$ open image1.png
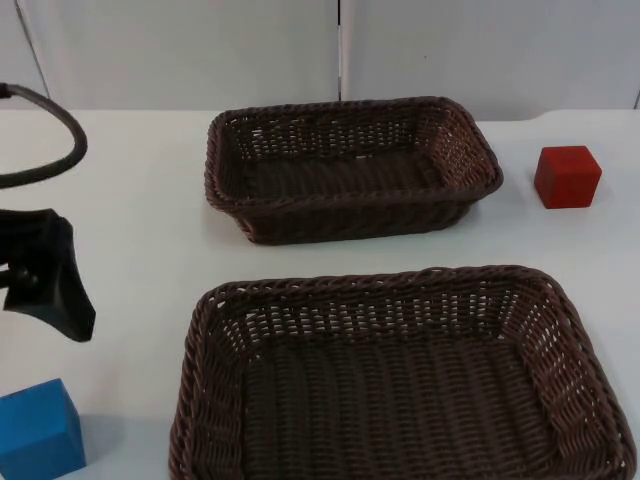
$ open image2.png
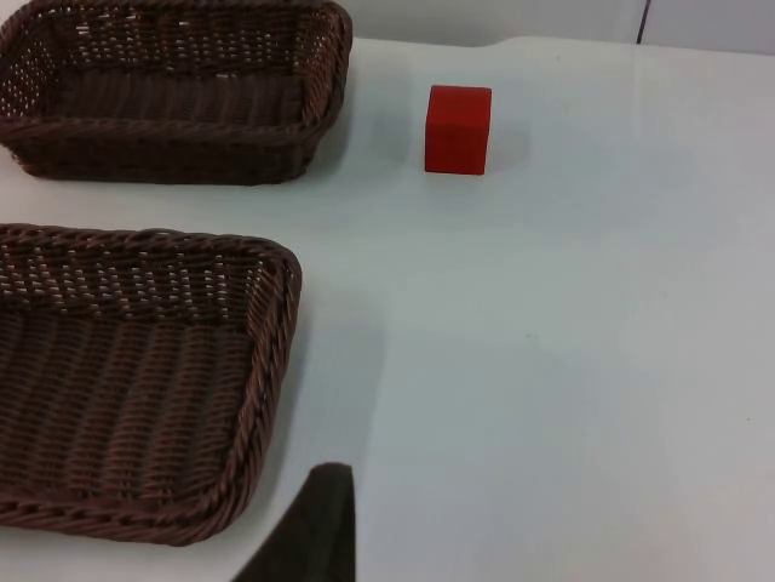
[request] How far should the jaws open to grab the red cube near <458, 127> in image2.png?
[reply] I'd say 48 millimeters.
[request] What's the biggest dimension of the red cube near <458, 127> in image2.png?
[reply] That's around 69 millimeters.
